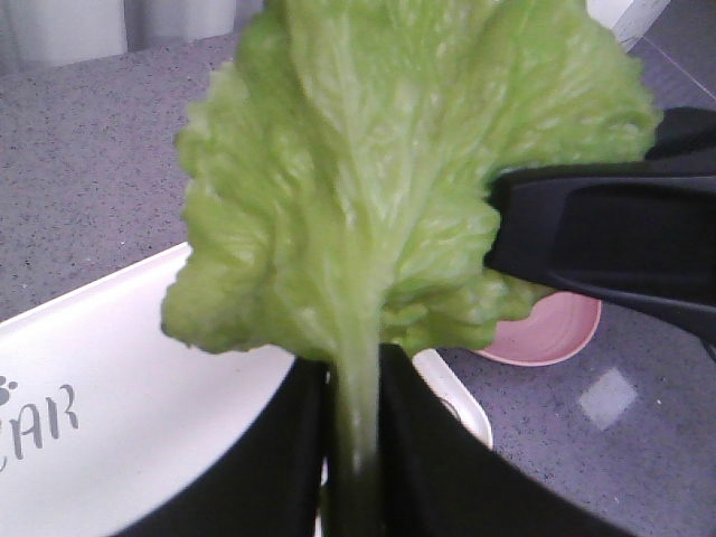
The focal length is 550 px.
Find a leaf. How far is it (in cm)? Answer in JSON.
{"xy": [380, 168], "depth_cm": 10.6}
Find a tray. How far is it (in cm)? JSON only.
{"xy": [124, 449], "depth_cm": 34.8}
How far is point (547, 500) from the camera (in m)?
0.065
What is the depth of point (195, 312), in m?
0.112
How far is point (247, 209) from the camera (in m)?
0.112
